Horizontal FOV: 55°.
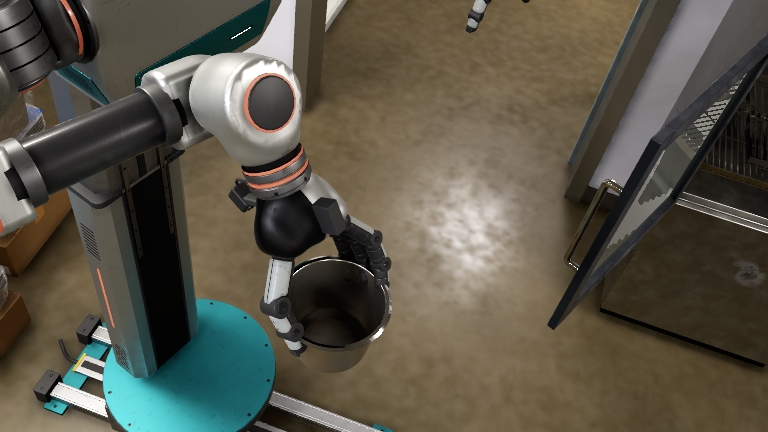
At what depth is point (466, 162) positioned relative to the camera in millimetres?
2904

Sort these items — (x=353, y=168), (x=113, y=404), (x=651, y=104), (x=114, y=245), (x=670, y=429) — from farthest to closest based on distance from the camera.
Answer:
(x=353, y=168)
(x=651, y=104)
(x=670, y=429)
(x=113, y=404)
(x=114, y=245)

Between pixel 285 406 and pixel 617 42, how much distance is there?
2479 millimetres

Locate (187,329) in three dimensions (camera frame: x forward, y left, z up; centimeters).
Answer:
(191.4, 51.0, -29.5)

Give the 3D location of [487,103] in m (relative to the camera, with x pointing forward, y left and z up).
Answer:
(3.156, -0.443, 0.482)

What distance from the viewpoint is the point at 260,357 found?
77.01 inches

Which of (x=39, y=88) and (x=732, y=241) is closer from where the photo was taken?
(x=732, y=241)

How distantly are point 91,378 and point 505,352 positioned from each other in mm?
1251

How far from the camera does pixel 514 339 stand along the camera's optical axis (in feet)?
7.864

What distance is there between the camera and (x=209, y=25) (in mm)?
1024

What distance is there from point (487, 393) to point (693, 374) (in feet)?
2.318

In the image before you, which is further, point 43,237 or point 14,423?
point 43,237

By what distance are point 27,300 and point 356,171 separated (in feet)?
3.944

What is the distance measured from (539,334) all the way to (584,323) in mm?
173

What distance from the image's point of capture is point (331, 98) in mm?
3044

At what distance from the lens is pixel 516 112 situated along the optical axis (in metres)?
3.143

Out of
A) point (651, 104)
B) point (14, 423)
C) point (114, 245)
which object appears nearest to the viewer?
point (114, 245)

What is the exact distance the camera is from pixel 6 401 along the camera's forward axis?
80.46 inches

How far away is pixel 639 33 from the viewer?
7.592 feet

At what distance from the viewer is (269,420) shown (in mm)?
2109

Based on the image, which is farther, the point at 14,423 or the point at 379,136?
the point at 379,136

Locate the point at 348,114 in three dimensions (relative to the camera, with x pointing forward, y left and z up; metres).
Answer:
(2.994, 0.144, 0.412)

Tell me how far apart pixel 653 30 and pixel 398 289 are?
1143mm
